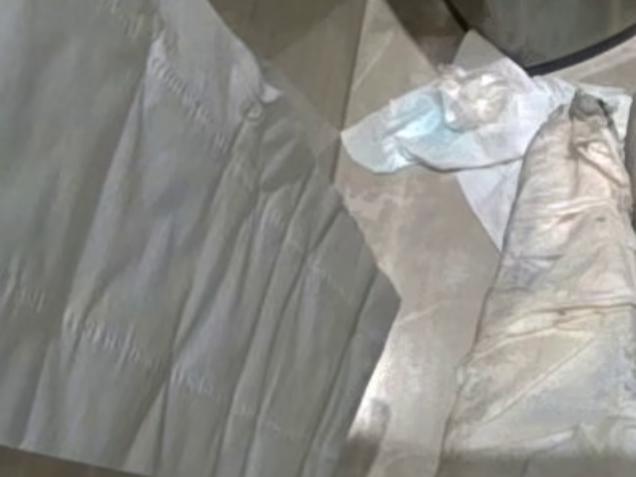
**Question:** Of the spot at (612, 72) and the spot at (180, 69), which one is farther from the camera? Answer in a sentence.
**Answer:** I think the spot at (612, 72).

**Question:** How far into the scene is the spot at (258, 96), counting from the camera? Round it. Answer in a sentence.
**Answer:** The spot at (258, 96) sits about 27 centimeters away.

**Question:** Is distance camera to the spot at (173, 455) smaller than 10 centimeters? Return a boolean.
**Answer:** False

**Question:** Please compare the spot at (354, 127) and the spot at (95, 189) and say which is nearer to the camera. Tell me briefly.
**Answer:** The spot at (95, 189).

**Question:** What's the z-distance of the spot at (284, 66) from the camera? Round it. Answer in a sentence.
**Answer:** The spot at (284, 66) sits about 64 centimeters away.

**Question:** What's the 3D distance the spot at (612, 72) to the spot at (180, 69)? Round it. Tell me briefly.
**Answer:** Best guess: 60 centimeters.

